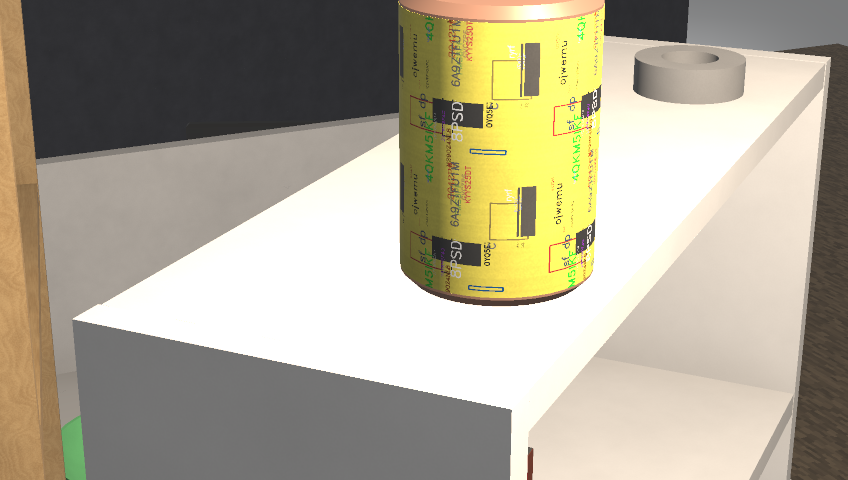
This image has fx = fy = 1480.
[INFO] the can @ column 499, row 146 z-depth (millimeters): 513
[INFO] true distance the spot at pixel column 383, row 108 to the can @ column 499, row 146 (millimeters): 4162
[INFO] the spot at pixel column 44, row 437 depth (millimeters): 1201
